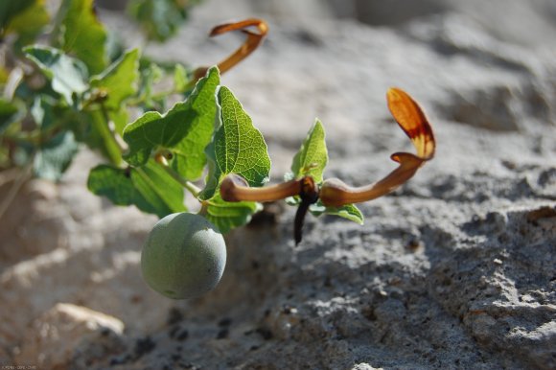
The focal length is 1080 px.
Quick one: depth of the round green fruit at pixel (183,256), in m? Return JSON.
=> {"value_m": 0.247}
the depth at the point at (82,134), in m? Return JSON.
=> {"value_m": 0.326}
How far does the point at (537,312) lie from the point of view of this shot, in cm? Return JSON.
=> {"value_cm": 26.0}
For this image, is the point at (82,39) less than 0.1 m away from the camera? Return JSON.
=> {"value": false}
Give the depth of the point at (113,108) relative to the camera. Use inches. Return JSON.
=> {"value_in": 12.3}
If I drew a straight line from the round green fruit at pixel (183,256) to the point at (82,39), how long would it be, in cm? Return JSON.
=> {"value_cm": 10.4}
